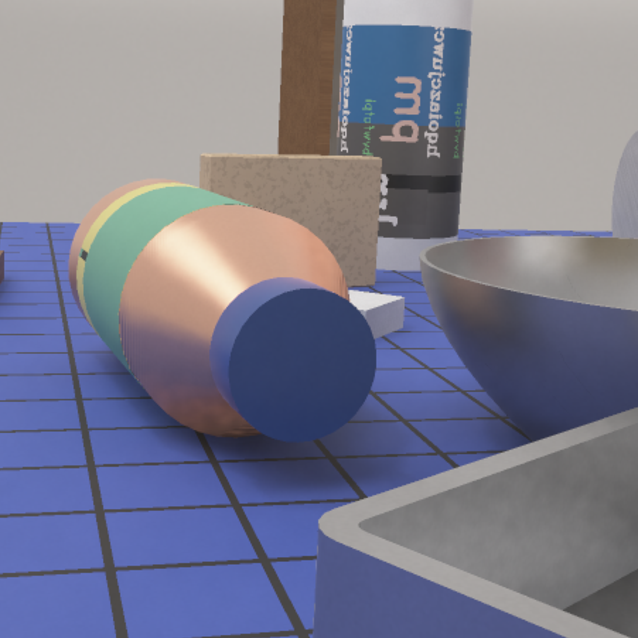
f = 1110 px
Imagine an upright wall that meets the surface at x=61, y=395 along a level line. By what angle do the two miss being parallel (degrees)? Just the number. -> 90
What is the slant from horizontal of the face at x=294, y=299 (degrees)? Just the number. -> 89
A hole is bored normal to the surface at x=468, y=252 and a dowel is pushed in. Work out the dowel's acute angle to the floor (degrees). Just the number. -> 10
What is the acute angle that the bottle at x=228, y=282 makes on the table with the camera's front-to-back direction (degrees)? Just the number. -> 22
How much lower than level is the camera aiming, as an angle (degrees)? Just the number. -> 11
